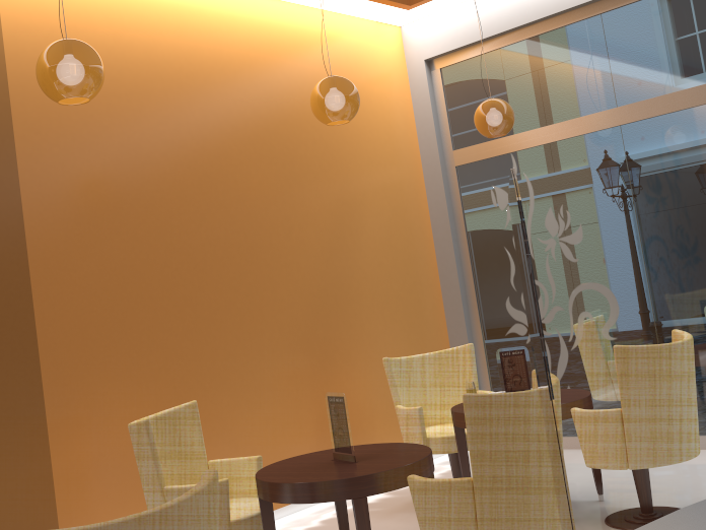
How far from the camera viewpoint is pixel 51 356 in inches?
202

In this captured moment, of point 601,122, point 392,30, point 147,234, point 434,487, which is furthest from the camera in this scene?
point 392,30

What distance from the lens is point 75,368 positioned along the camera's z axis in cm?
523

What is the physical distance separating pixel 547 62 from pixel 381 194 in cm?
174

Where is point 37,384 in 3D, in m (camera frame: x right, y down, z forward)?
(-1.78, 0.67, 5.04)

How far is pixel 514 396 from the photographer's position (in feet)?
12.1

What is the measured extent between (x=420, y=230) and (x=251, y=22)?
242cm

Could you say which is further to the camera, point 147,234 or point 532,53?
point 532,53

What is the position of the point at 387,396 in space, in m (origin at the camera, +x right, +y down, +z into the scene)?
(0.28, 1.06, 7.36)

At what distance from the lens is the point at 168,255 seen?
586 centimetres

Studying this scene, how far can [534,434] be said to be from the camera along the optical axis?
147 inches

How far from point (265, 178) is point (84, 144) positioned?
1.54 metres

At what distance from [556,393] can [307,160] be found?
3.64m

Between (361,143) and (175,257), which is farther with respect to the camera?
(361,143)

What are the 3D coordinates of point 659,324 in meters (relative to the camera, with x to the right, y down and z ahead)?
(2.33, 0.45, 6.97)

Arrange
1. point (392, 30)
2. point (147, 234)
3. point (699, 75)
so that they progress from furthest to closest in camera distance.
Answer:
point (392, 30), point (699, 75), point (147, 234)

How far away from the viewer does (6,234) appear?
16.4 feet

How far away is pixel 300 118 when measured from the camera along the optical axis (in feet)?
23.0

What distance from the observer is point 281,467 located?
14.9 ft

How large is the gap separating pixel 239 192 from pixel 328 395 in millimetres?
2312

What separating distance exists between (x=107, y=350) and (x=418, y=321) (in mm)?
3157

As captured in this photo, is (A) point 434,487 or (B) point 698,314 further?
(B) point 698,314

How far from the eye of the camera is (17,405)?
493cm
